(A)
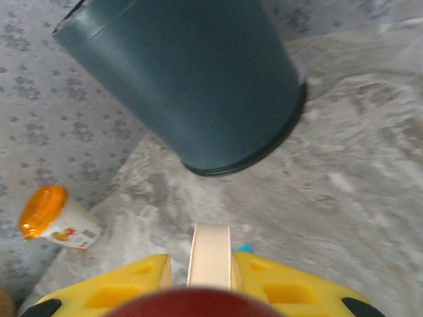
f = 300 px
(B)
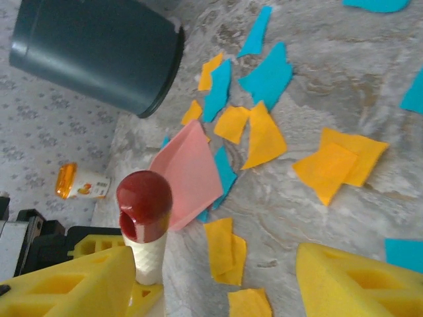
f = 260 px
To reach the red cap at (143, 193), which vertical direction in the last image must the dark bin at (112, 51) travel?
Down.
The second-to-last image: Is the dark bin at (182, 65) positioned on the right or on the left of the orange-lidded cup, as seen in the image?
Right.
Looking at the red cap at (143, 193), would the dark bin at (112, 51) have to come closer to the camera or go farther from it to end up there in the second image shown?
Closer.
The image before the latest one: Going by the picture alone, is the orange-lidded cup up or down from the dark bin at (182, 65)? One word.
Down.
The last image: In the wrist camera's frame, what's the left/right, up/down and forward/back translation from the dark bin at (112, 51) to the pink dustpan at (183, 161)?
Right 13.6 centimetres, down 20.0 centimetres, back 5.9 centimetres.
